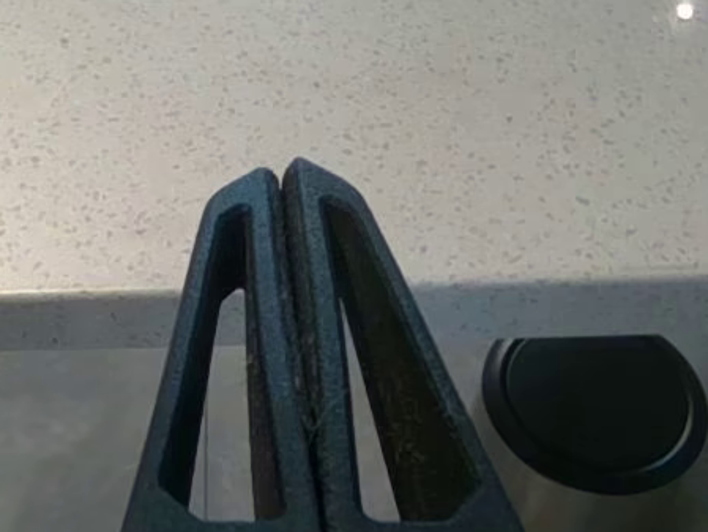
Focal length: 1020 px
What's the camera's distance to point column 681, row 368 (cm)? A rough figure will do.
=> About 100 centimetres.
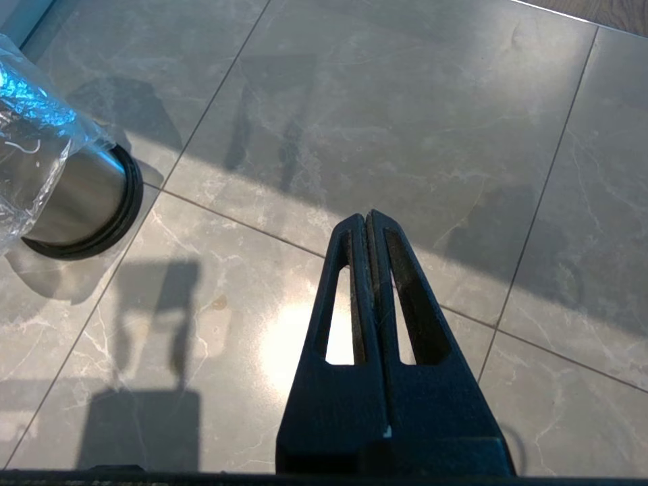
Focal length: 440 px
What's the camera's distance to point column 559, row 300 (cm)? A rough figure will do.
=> About 64 centimetres.
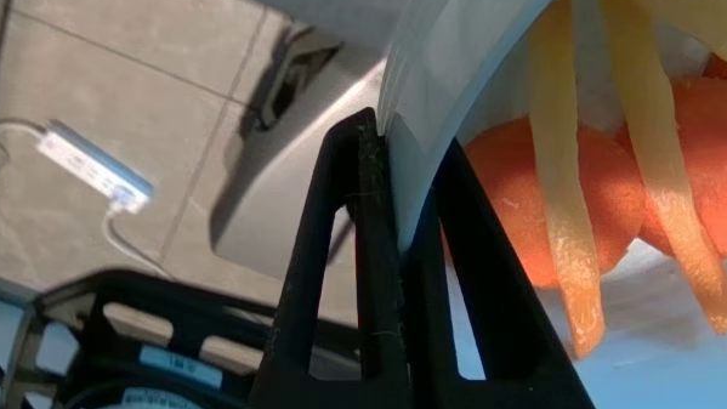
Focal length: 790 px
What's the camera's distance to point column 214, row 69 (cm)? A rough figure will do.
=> About 127 centimetres.
